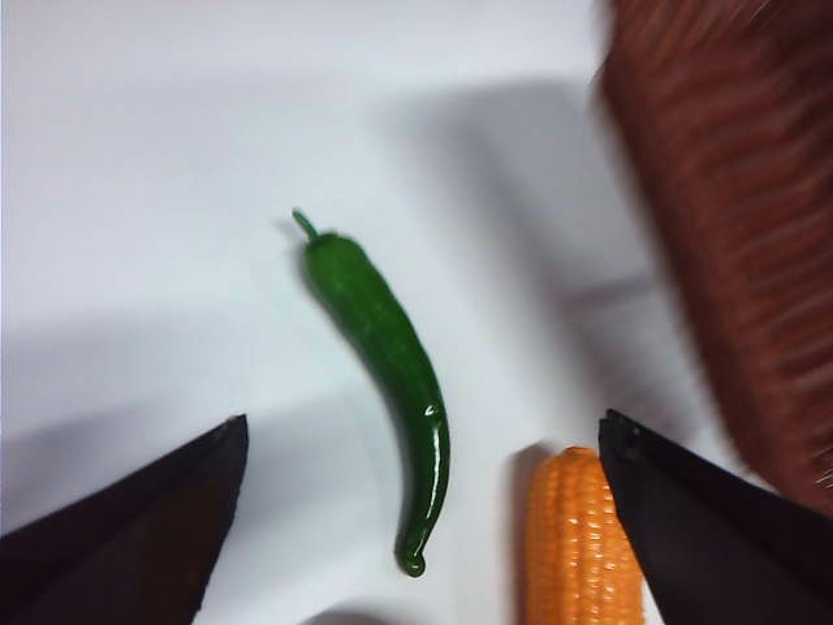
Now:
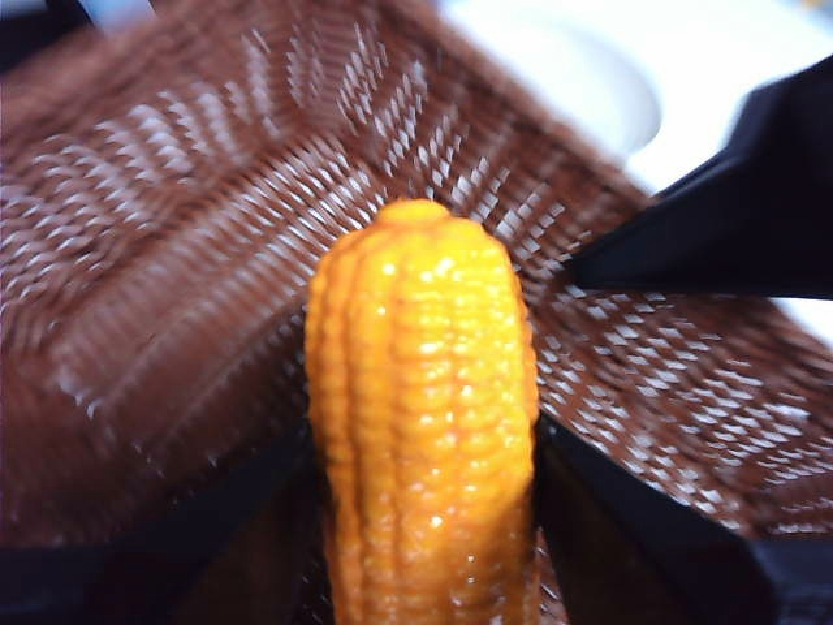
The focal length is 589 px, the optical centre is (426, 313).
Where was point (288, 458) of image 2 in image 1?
on the gripper
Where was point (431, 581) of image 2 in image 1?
out of view
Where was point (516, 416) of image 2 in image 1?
moved
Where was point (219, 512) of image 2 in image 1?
on the gripper
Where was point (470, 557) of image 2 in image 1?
out of view
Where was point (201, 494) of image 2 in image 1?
on the gripper
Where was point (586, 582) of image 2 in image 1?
on the gripper
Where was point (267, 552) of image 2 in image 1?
on the gripper
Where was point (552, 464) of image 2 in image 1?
on the gripper
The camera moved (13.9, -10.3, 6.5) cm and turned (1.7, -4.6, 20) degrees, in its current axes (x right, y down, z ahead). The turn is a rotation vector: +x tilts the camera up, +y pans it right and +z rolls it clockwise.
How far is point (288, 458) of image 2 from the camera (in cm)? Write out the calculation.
Match in image 1: it moves with the camera, so can't triangulate
Depth ≈ 10.6 cm
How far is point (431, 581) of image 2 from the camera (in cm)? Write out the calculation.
Match in image 1: out of view, so can't triangulate
Depth ≈ 10.5 cm
